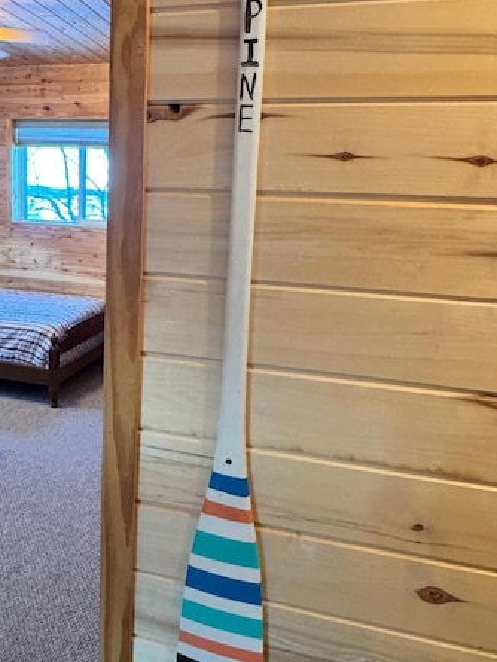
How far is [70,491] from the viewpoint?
2.93 m

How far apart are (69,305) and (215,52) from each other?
3987 millimetres

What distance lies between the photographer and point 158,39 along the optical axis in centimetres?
78

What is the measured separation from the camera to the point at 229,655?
96cm

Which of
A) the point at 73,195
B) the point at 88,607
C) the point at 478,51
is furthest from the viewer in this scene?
the point at 73,195

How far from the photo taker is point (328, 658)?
952 mm

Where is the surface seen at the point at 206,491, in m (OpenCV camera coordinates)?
(-0.07, 0.25, 0.92)

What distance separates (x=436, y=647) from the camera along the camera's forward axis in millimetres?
920

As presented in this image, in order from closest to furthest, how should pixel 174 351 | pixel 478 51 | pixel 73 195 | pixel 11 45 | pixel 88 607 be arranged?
pixel 478 51, pixel 174 351, pixel 88 607, pixel 11 45, pixel 73 195

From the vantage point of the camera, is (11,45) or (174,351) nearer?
(174,351)

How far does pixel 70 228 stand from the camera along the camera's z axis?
5.29 m

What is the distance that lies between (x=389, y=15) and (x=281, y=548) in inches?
31.6

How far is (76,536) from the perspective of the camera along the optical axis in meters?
2.58

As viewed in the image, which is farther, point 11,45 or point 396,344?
point 11,45

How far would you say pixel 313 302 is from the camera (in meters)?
0.83

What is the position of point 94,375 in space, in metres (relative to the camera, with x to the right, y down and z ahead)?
(-1.31, 0.36, 4.56)

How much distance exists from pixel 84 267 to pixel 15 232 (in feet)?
2.78

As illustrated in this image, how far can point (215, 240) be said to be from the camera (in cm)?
84

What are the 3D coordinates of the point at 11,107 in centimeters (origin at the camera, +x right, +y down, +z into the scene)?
(-240, -226, 509)

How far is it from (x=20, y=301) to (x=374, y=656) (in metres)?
4.31

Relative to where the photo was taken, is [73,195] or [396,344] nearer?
[396,344]

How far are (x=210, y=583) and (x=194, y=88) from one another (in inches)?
30.6

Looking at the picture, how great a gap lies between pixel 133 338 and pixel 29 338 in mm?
3246
